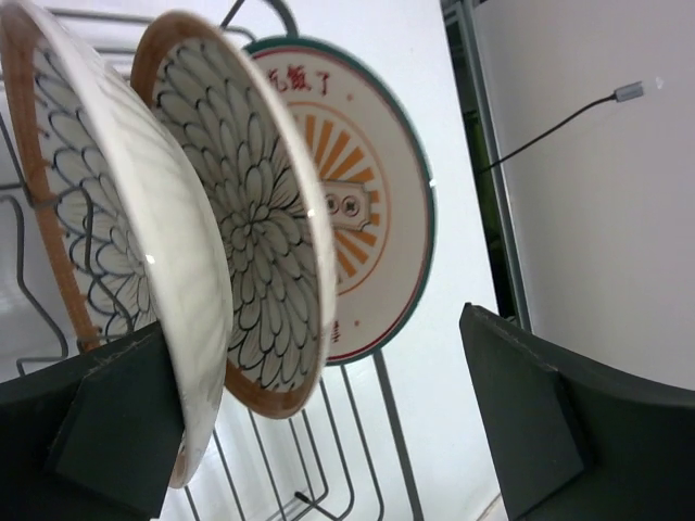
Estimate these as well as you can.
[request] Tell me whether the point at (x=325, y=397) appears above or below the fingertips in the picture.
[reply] The point at (x=325, y=397) appears below the fingertips in the picture.
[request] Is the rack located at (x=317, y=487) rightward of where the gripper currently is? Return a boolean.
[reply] false
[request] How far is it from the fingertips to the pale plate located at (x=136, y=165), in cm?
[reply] Close to 7.7 cm.
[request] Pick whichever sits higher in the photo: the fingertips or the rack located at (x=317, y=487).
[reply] The fingertips are higher in the photo.
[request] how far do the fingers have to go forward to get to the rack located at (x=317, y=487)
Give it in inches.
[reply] Approximately 0.4 in.
